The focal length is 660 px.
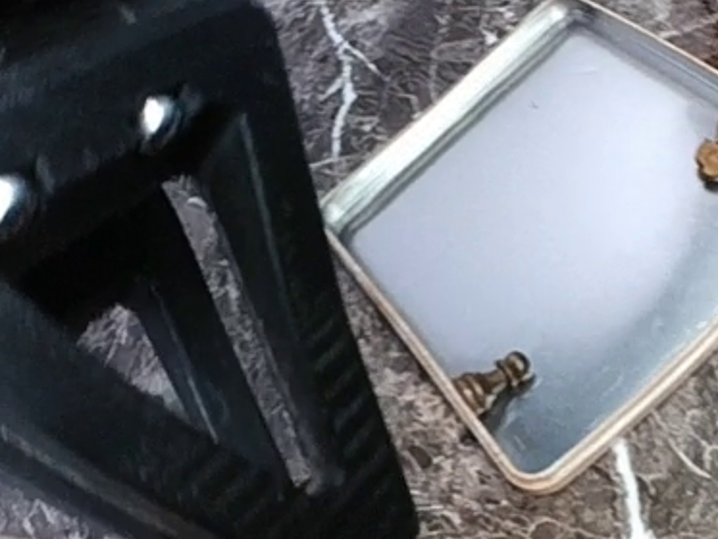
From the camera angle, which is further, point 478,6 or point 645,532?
point 478,6

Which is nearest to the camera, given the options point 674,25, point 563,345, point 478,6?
point 563,345

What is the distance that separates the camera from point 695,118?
9.64 inches

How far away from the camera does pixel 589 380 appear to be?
22.1 cm

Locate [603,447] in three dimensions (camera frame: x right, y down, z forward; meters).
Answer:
(0.081, 0.059, 0.204)

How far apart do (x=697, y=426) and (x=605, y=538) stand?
4.7 centimetres

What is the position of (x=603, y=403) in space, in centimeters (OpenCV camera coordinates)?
(8.4, 4.6, 21.4)

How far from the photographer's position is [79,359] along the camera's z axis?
65mm

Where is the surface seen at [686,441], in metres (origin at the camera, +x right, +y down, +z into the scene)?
(0.108, 0.056, 0.194)

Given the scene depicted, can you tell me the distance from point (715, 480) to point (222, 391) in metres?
0.165

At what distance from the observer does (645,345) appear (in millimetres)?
216

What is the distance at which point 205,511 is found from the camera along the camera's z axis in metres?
0.071

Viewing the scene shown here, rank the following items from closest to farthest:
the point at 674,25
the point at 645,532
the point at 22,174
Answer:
the point at 22,174 → the point at 645,532 → the point at 674,25

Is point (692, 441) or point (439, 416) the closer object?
point (692, 441)

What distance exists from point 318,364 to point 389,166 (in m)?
0.229

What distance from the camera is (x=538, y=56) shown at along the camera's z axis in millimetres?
301

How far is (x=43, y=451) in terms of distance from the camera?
64 millimetres

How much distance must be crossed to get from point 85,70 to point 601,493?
7.80 inches

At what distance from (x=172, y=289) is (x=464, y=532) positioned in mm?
157

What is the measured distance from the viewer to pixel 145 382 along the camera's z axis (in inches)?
12.92

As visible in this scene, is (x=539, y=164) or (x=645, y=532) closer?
(x=645, y=532)

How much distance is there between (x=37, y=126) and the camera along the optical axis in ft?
0.214

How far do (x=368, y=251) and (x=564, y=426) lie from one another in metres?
0.121
